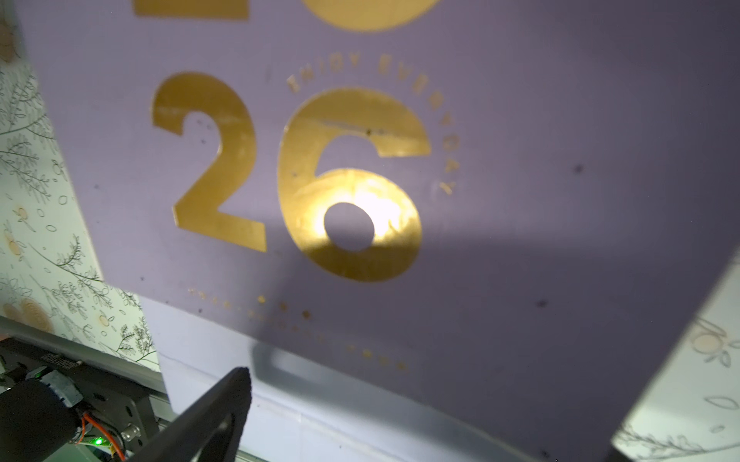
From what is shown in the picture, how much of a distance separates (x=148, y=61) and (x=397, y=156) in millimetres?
71

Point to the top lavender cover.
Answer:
(520, 161)

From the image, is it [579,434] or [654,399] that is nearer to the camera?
[579,434]

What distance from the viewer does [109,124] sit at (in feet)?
0.260

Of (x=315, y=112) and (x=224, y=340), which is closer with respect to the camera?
(x=315, y=112)

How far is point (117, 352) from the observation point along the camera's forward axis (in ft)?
0.672

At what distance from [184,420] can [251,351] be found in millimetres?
31

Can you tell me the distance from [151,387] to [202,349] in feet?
0.512

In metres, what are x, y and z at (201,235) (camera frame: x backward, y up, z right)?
(-0.086, -0.001, -0.057)

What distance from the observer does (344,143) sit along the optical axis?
0.063 meters

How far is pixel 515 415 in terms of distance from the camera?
7.9 centimetres

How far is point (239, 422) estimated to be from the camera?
91 mm

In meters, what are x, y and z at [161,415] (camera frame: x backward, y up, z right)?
(-0.211, -0.139, -0.173)

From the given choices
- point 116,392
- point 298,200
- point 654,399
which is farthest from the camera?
point 116,392

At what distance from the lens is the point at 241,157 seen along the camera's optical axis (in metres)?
0.072

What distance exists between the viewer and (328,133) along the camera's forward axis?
0.206 feet

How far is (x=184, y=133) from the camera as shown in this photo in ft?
0.240

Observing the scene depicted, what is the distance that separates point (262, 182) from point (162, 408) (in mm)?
242
